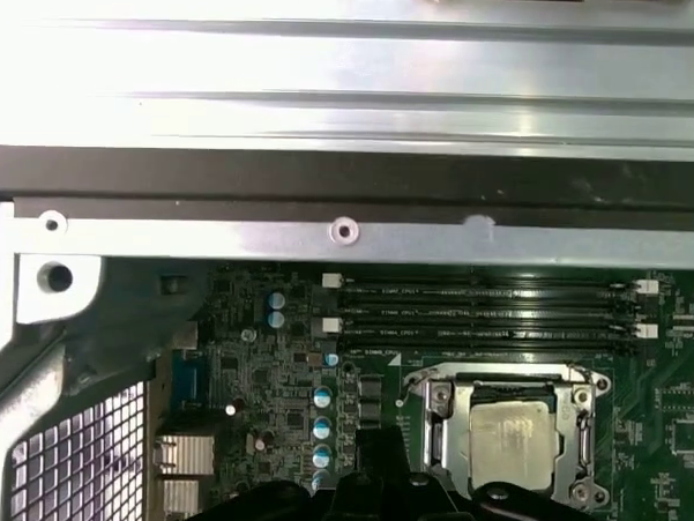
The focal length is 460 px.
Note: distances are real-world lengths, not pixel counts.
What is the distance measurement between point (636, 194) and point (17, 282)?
107 mm

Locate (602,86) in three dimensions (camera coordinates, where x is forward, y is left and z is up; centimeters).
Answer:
(25.3, -14.2, 9.7)

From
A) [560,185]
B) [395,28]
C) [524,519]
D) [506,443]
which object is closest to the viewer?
[560,185]

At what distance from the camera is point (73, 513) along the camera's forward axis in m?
0.139

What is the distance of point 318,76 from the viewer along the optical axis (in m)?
0.253

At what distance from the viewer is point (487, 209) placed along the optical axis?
3.05 inches

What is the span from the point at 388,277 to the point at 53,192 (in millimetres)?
164

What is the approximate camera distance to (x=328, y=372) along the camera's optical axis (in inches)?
8.84

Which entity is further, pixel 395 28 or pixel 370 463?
pixel 395 28

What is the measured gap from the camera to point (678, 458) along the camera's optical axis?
0.223 metres

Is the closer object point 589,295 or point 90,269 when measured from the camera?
point 90,269

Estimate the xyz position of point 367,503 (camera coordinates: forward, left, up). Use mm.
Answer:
(98, -5, -53)

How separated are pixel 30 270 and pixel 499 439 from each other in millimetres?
204

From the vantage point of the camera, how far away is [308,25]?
0.828 ft

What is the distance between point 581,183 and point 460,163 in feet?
0.068

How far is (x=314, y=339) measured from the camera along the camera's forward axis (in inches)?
8.85

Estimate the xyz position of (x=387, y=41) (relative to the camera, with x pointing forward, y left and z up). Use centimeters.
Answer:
(25.3, -2.2, 12.1)

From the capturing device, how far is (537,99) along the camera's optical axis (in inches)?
9.98

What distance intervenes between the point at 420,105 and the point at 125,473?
0.735ft

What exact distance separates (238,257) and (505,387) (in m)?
0.182

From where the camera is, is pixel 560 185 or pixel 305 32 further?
pixel 305 32

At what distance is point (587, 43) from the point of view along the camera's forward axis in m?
0.253

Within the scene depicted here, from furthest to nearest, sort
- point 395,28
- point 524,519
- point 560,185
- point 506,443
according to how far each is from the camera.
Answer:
point 395,28 → point 506,443 → point 524,519 → point 560,185
